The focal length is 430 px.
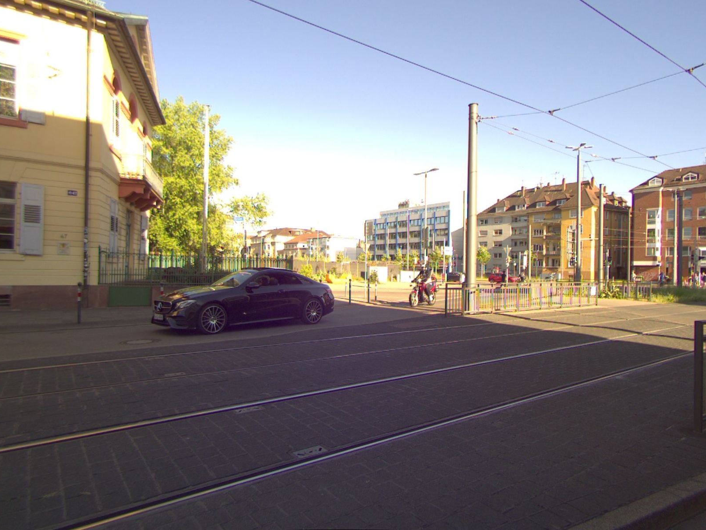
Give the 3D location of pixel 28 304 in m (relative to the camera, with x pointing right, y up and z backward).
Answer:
(-9.73, -1.12, -12.84)

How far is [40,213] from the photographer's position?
13.0 metres

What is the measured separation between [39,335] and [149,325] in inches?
86.5

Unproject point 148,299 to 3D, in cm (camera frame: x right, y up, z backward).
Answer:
(-700, -115, -1473)

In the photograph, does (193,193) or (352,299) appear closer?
(352,299)

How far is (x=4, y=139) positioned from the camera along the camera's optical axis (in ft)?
40.9

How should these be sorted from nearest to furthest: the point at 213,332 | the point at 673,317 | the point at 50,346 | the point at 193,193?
1. the point at 50,346
2. the point at 213,332
3. the point at 673,317
4. the point at 193,193

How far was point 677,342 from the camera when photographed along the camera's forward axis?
8659 millimetres

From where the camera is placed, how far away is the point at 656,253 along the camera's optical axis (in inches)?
3164

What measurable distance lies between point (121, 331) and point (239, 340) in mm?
3199

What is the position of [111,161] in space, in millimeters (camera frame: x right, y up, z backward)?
(-8719, 3593, -15542)

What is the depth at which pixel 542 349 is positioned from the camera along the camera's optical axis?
25.1 feet

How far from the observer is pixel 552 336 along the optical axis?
8.92m

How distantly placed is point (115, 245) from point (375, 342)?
12.8 metres

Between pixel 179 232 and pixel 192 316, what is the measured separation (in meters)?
59.6

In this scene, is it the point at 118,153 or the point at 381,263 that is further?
the point at 381,263

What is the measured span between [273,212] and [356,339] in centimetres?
5507

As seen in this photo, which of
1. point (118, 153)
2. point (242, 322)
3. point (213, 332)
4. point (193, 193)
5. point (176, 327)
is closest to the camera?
point (213, 332)

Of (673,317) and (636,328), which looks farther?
(673,317)

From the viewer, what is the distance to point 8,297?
41.2 feet

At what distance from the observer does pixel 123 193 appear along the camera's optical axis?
16.7 m

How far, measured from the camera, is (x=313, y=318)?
38.8 feet

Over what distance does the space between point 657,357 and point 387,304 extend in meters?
9.89
